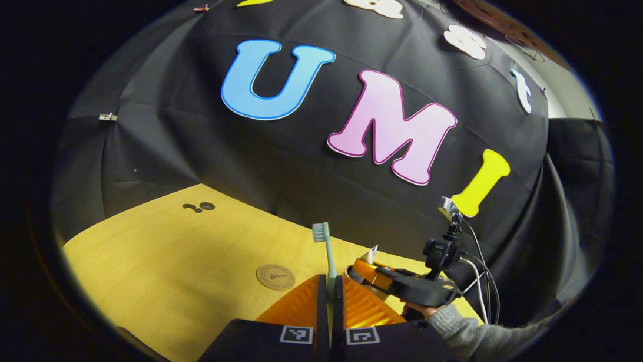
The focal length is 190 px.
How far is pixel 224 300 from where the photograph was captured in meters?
0.254

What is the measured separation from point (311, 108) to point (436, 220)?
614 mm

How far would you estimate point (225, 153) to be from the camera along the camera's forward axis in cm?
59.1

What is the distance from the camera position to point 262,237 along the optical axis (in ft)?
1.722

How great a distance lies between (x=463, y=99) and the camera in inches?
18.00

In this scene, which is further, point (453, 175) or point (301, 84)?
point (453, 175)

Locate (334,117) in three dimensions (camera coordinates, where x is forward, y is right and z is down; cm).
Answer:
(51.1, 3.6, -20.6)

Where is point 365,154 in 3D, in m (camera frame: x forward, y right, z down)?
(0.542, 0.130, -0.091)

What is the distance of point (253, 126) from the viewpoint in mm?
536

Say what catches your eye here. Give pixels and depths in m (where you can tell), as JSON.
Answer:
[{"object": "round coaster", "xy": [275, 276], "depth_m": 0.382}, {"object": "wooden desk", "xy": [180, 273]}]

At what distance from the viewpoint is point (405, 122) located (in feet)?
1.629

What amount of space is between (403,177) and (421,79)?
0.376m

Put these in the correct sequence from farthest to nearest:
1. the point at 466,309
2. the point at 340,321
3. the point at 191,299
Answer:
the point at 466,309
the point at 191,299
the point at 340,321

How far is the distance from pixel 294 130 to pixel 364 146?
0.689ft

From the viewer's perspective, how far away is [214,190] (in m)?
0.682

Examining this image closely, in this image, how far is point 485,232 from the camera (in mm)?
577

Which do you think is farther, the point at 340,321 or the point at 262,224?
the point at 262,224

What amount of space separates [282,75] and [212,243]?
0.559 metres
